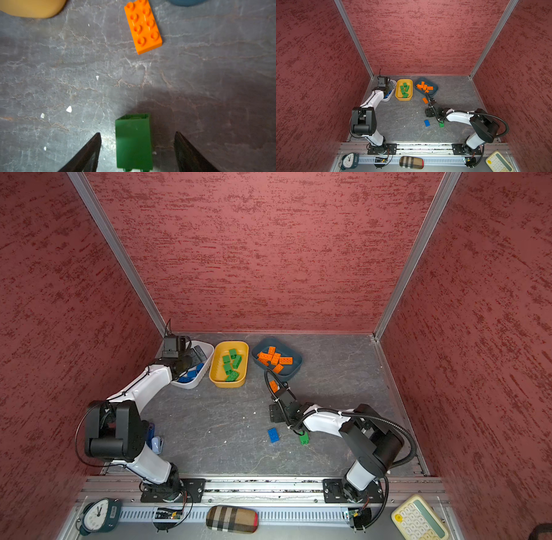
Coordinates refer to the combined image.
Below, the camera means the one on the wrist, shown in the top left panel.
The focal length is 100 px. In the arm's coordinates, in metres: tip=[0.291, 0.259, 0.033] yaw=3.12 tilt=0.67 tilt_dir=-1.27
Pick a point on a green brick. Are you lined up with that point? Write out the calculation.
Green brick: pixel (134, 142)
Spot straight below the gripper: (135, 138)
Gap right in the picture ≈ 0.002 m
Gap up in the picture ≈ 0.000 m
Picture right, in the arm's axes = (cos(yaw), sin(yaw)) = (cos(3.12), sin(3.12)) = (-1.000, 0.022)
Picture up, in the arm's axes = (-sin(yaw), cos(yaw)) = (-0.022, -1.000)
Move = gap right × picture right + gap up × picture up = 0.002 × (-1.000, 0.022) + 0.000 × (-0.022, -1.000) = (-0.002, 0.000) m
New position = tip + move = (0.291, 0.259) + (-0.002, 0.000) = (0.289, 0.259) m
Length of the move = √((-0.002)² + 0.000²) = 0.002 m
Lined up (within 0.02 m)? 0.002 < 0.02, so yes
